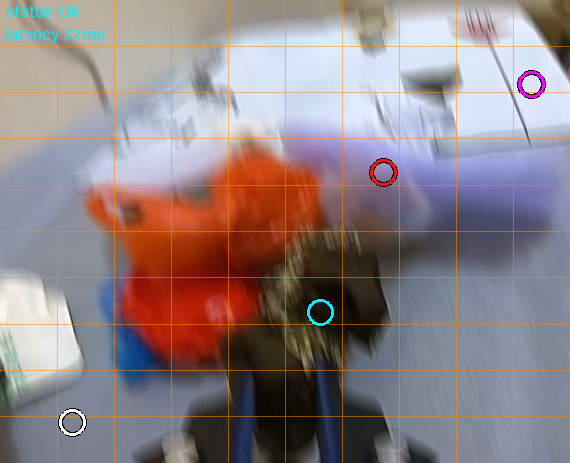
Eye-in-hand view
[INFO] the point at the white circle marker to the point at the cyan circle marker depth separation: 65 millimetres
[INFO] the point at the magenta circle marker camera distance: 303 millimetres
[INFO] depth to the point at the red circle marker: 178 millimetres
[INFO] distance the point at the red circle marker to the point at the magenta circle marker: 230 millimetres
